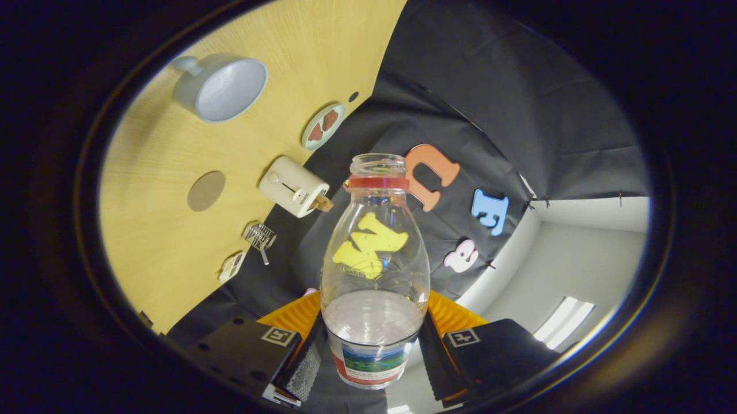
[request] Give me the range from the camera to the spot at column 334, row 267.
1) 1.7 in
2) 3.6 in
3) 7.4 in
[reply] 2)
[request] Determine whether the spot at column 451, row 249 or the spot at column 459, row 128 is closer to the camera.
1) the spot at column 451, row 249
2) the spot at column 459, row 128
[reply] 2)
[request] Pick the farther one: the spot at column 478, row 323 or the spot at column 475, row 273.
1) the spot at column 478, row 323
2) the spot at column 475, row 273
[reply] 2)
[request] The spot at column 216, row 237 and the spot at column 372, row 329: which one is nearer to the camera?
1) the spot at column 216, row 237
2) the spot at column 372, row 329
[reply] 2)
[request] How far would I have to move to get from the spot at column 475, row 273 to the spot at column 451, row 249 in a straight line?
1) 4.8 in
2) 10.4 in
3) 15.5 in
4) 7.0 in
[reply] 3)
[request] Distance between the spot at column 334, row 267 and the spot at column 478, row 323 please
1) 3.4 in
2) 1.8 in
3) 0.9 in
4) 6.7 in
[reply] 1)
